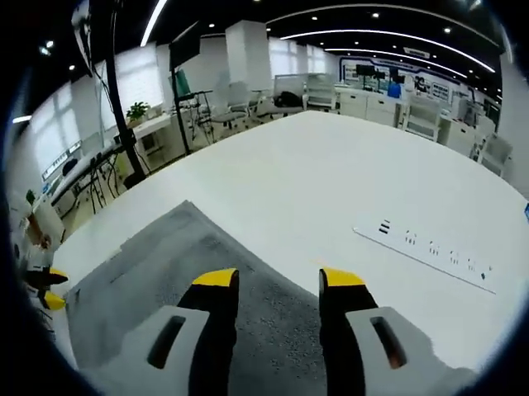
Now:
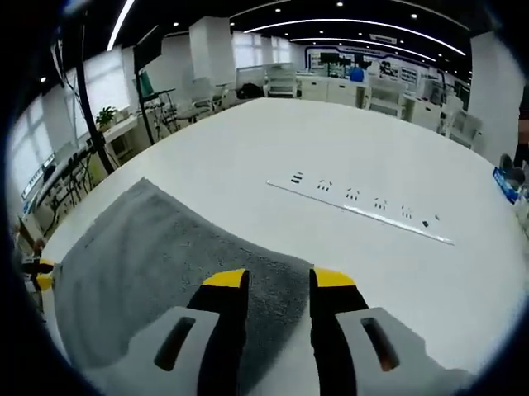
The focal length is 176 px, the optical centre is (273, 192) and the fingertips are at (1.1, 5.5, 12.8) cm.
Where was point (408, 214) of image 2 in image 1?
[456, 259]
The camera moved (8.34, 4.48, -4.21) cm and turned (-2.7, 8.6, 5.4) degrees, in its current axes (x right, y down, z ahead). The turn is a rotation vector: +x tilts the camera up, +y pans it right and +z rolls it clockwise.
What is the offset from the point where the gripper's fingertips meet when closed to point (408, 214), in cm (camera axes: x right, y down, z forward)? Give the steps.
Match in image 1: (456, 259)
Lens distortion: too large to triangulate
Estimated depth ≈ 18.5 cm
Right of the camera ≈ 18.2 cm
Down from the camera ≈ 2.9 cm
Offset = (right, down, depth) − fingertips = (18.2, 2.9, 18.5) − (1.1, 5.5, 12.8) = (17.1, -2.6, 5.7) cm
Would the fingertips close on that exact spot? no
